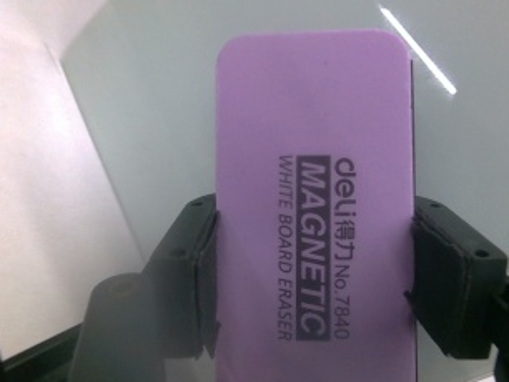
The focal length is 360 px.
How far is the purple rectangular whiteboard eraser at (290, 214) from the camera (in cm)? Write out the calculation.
Physical span ≈ 4.2 cm
Endpoints: (220, 214), (411, 214)
Apparent span = 411 - 220 = 191 px
Distance from the camera = focal length × physical span / apparent span = 360 × 4.2 / 191 = 7.9 cm
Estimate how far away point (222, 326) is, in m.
0.080
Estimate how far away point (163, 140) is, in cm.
15.6
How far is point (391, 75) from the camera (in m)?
0.079
